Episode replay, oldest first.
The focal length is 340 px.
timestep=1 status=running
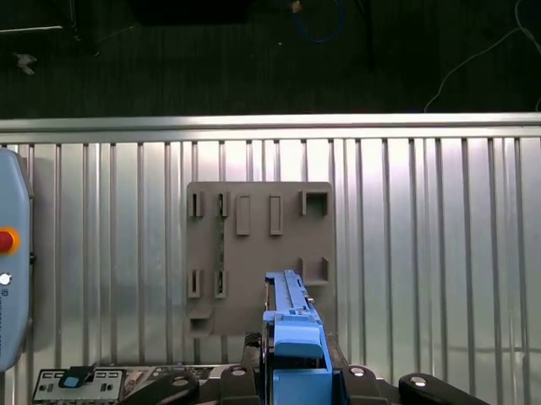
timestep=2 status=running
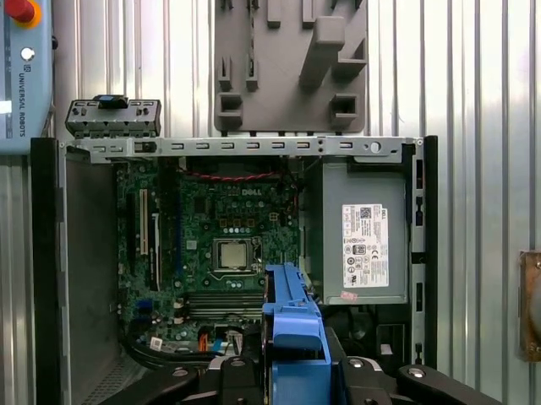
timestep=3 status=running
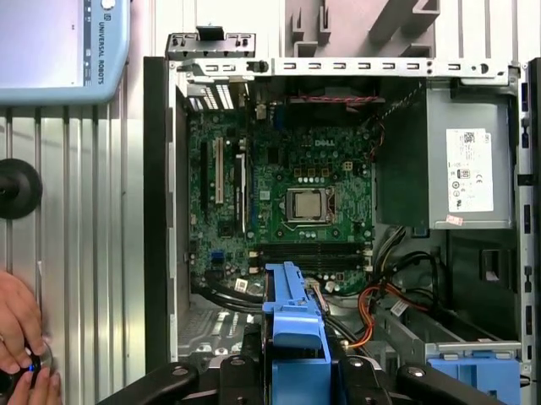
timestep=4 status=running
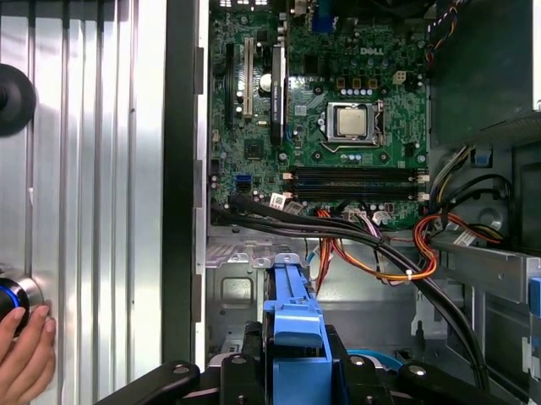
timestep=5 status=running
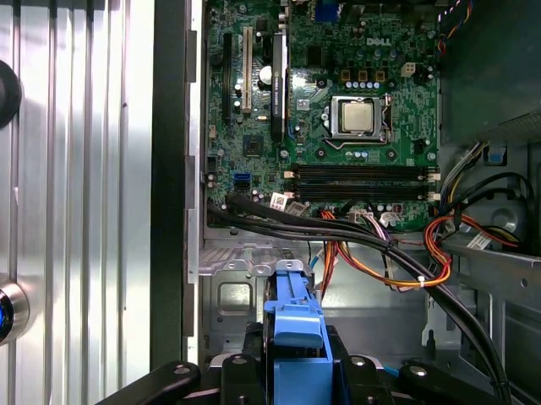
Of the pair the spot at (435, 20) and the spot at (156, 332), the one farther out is the spot at (435, 20).
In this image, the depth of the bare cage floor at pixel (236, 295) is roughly 14 inches.
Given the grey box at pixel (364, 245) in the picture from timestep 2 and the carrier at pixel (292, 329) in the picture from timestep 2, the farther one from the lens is the grey box.
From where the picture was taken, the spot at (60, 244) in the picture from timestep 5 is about 14 inches away.
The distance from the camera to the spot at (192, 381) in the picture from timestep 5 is 4 inches.
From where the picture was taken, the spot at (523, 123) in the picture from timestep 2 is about 19 inches away.
